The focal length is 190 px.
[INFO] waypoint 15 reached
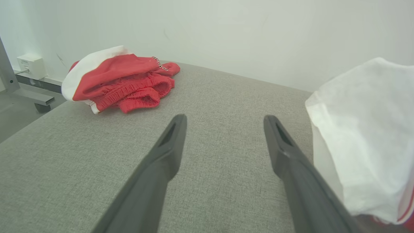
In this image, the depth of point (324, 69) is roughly 59.8 cm.
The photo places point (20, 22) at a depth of 76.0 cm.
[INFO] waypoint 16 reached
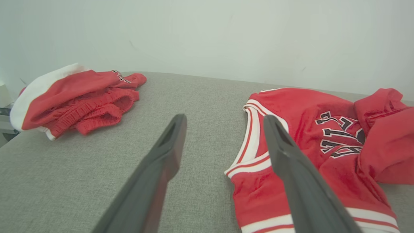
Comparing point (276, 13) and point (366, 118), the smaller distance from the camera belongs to point (366, 118).
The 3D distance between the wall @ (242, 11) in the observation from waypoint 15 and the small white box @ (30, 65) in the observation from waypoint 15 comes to 86.9 cm.
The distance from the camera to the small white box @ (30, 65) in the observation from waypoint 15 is 79.2 cm.
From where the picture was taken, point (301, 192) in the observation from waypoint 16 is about 6.4 cm away.
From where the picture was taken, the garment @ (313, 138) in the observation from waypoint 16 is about 25.2 cm away.
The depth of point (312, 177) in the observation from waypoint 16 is 6.6 cm.
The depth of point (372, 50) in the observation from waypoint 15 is 53.9 cm.
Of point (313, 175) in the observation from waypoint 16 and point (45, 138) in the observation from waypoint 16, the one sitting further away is point (45, 138) in the observation from waypoint 16.
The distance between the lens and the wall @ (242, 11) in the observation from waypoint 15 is 57.4 cm.
